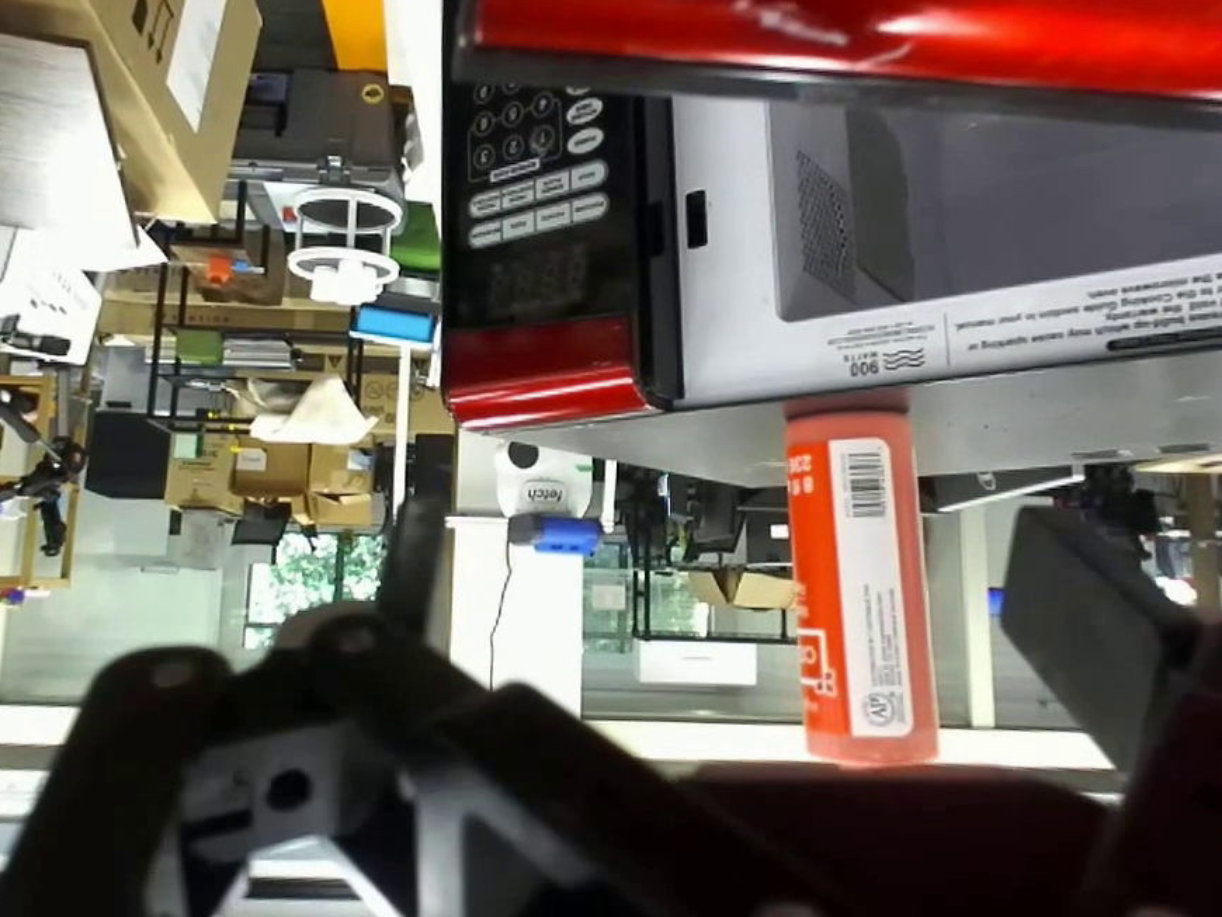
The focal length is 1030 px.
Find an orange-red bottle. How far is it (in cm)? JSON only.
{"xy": [863, 586], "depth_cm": 39.3}
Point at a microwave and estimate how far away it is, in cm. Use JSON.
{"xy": [548, 377], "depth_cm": 41.2}
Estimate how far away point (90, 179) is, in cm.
115.2
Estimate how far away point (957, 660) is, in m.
4.694
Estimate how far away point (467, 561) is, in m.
3.924
